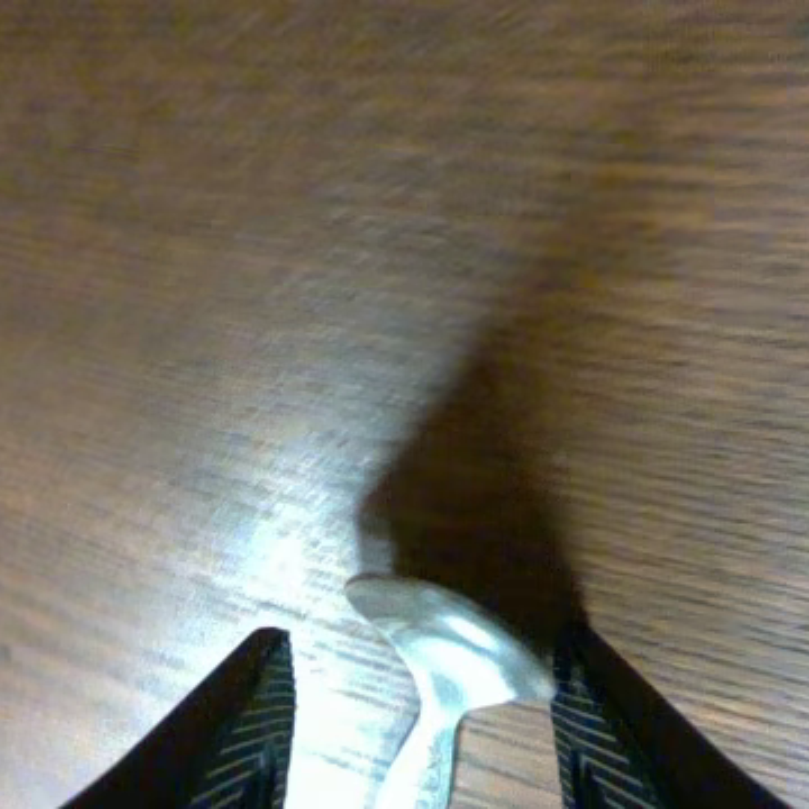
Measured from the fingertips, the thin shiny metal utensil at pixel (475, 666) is 10 mm away.
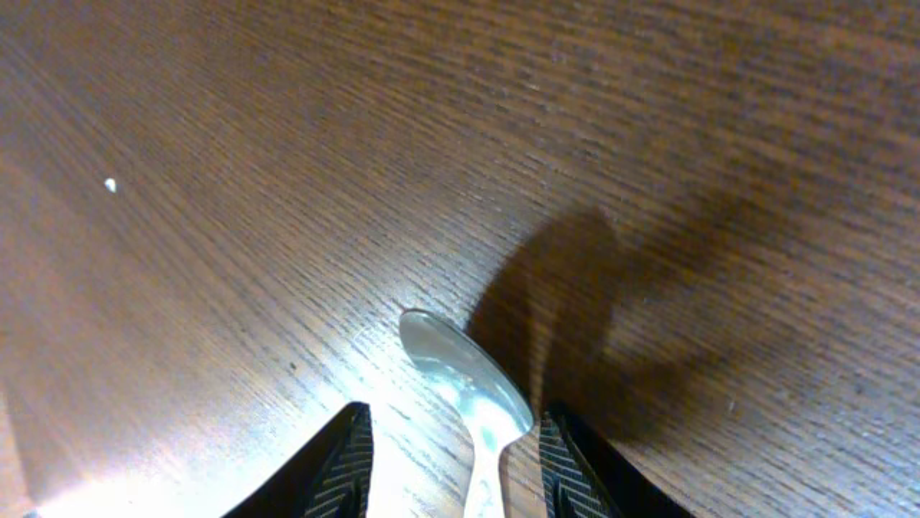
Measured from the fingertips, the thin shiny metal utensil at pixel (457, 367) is 13 mm away.
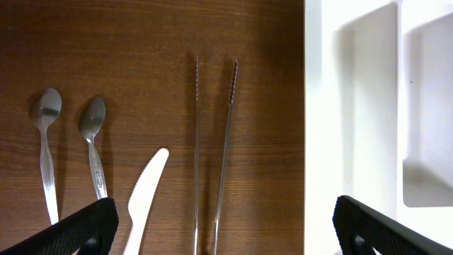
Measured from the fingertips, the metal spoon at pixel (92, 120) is 199 mm away.
